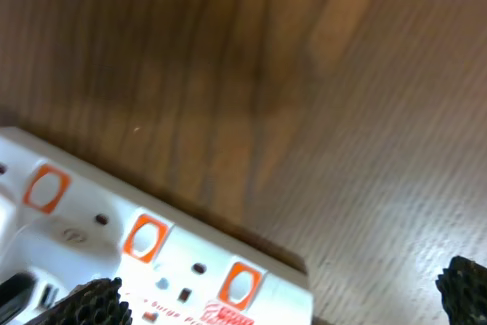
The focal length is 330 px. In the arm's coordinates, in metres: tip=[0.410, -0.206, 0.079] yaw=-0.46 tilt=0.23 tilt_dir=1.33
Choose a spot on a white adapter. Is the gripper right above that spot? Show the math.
White adapter: pixel (53, 221)
Going straight down, the gripper lands at: (278, 209)
Error right in the image ≈ -0.100 m
Error up in the image ≈ 0.005 m (measured in the arm's xy plane; from this camera angle, the point appears below the landing spot)
Image right, in the arm's axes = (cos(yaw), sin(yaw)) = (cos(-0.46), sin(-0.46)) = (0.896, -0.444)
Image up, in the arm's axes = (-sin(yaw), cos(yaw)) = (0.444, 0.896)
Move = error right × image right + error up × image up = -0.100 × (0.896, -0.444) + 0.005 × (0.444, 0.896) = (-0.087, 0.049) m
New position = tip + move = (0.410, -0.206) + (-0.087, 0.049) = (0.323, -0.157) m
Length of the move = √((-0.087)² + 0.049²) = 0.100 m
Lined up (within 0.02 m)? 0.100 ≥ 0.02, so no
